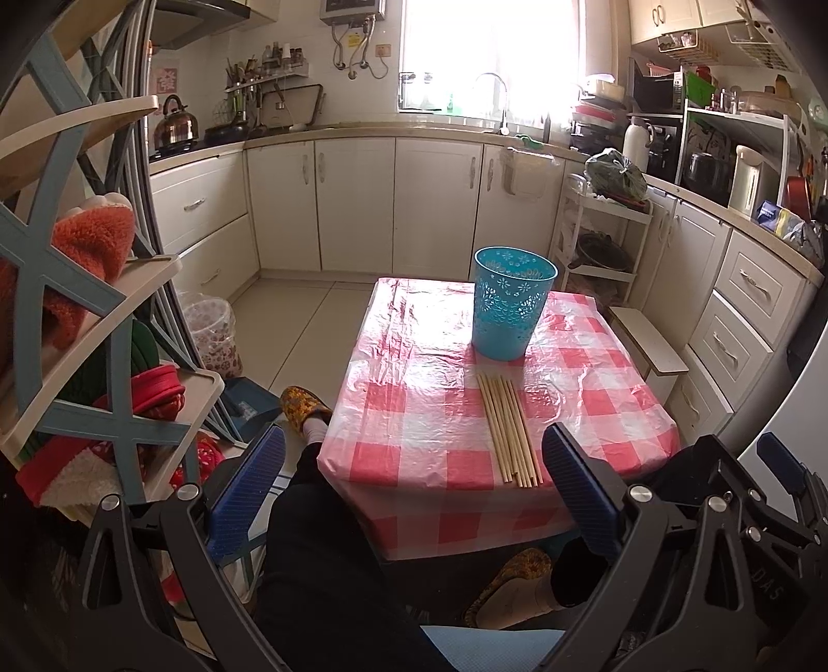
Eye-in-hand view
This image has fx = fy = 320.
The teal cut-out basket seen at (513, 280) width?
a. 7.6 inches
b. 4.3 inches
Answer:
b
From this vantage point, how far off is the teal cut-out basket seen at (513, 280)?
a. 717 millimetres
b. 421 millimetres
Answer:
b
